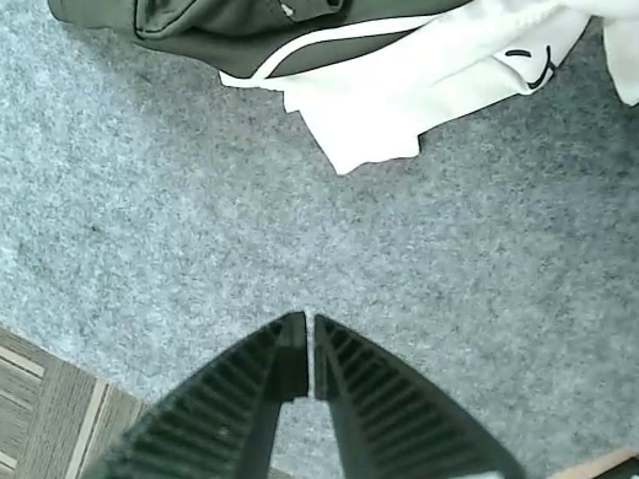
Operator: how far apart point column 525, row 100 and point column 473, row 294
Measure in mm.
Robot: About 87 millimeters, straight-line.
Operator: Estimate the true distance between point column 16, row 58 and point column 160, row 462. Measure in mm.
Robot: About 269 millimeters, straight-line.
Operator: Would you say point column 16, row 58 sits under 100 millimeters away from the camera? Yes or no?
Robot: No.
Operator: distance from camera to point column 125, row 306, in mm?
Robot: Around 294 millimeters.
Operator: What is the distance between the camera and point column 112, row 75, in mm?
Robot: About 273 millimeters.
